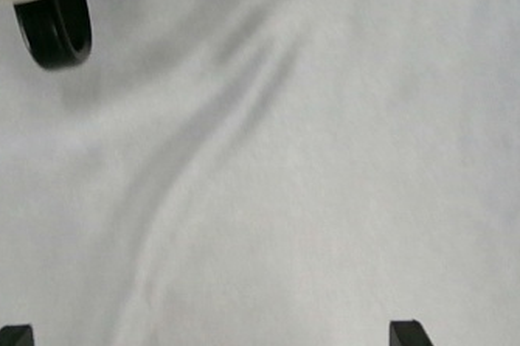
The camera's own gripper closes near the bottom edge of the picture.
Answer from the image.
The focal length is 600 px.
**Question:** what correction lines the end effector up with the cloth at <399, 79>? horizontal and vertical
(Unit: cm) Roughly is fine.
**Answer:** 9 right, 6 up

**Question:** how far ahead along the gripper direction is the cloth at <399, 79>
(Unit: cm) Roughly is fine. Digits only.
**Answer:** 15

